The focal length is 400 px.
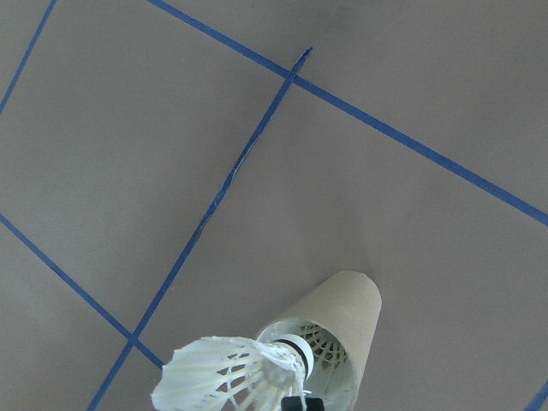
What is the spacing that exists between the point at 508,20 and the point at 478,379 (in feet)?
1.189

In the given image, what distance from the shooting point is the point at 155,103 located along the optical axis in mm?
534

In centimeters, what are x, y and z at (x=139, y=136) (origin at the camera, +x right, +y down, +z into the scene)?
(-17.9, -10.3, 54.0)

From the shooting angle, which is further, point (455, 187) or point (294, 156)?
point (294, 156)

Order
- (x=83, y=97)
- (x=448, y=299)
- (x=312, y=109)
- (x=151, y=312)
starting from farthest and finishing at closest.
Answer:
(x=83, y=97)
(x=151, y=312)
(x=312, y=109)
(x=448, y=299)

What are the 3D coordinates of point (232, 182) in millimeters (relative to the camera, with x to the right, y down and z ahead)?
(-51, -38, 495)

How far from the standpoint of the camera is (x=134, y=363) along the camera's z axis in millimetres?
528

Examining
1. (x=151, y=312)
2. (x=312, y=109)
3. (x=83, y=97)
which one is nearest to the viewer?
(x=312, y=109)

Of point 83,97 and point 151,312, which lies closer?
point 151,312

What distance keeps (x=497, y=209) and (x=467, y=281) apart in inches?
3.07

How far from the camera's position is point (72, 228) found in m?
0.570

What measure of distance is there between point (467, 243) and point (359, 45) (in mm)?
245

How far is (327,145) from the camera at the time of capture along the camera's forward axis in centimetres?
45.9

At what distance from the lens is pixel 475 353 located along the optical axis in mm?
403

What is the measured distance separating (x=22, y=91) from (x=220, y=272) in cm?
42.5

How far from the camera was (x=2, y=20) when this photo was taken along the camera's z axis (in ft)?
2.064

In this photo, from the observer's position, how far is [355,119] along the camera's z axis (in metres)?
0.450

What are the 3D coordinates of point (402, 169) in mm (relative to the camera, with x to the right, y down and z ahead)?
(138, -47, 432)

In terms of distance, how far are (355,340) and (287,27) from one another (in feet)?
1.232

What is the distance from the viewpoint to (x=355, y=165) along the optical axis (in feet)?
1.470

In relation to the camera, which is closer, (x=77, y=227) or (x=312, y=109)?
(x=312, y=109)

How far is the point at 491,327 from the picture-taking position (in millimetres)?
400

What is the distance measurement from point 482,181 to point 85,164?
504 mm
